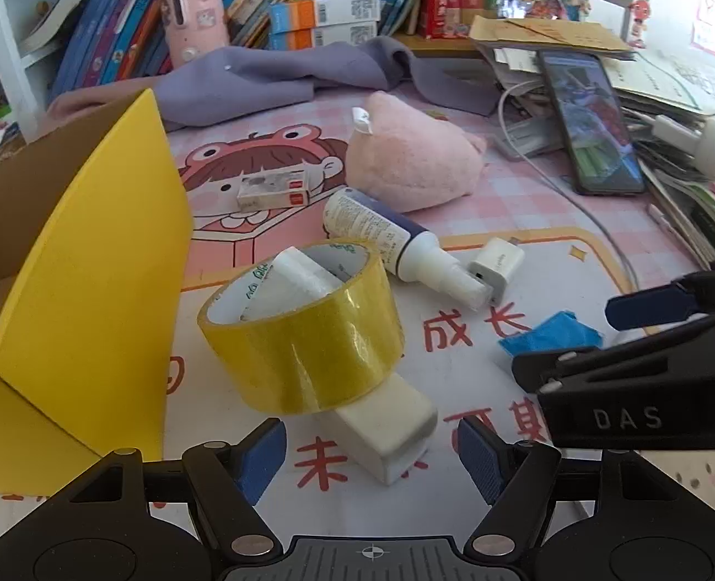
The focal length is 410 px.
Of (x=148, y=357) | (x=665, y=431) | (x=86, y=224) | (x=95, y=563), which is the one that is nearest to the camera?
(x=95, y=563)

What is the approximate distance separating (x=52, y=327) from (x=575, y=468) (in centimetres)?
16.2

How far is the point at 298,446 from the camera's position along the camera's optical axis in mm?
181

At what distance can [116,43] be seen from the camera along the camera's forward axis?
469 millimetres

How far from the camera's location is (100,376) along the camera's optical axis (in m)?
0.139

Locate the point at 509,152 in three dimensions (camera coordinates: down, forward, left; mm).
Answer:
(-126, 338, -135)

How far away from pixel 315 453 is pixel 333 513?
1.19 inches

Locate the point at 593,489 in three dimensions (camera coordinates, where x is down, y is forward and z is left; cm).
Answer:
(4.4, 7.3, -5.3)

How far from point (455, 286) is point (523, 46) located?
0.988ft

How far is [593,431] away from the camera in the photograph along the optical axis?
0.089m

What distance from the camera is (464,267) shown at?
8.75 inches

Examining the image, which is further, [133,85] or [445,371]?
[133,85]

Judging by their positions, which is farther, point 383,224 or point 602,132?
point 602,132

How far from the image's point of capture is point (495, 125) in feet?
1.306

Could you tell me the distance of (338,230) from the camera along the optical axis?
0.259 m

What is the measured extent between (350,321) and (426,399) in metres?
0.044

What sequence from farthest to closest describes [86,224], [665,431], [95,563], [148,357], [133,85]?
[133,85]
[148,357]
[86,224]
[665,431]
[95,563]

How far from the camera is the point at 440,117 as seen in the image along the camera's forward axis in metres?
0.411

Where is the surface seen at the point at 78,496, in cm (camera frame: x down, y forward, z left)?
(4.3, 6.6, 6.2)

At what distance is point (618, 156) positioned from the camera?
11.94 inches

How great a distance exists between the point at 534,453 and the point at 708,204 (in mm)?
310

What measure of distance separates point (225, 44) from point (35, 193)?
34.7 centimetres

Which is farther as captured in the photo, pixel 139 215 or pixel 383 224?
pixel 383 224
